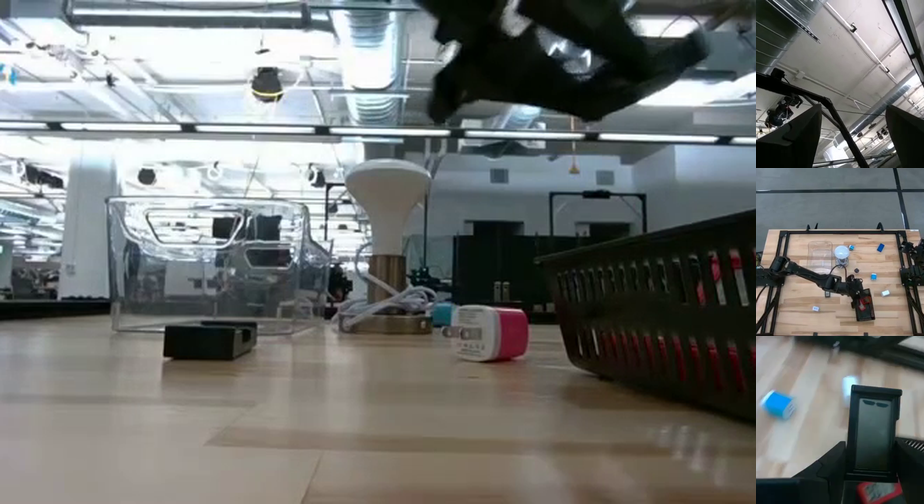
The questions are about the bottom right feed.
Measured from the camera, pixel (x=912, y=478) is 0.07 m away.
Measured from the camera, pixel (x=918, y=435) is 0.30 m away.
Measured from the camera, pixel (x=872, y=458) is 0.09 m away.
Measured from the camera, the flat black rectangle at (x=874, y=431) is 0.10 m away.
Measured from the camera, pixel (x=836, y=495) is 0.07 m away.
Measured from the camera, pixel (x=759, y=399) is 0.31 m away.
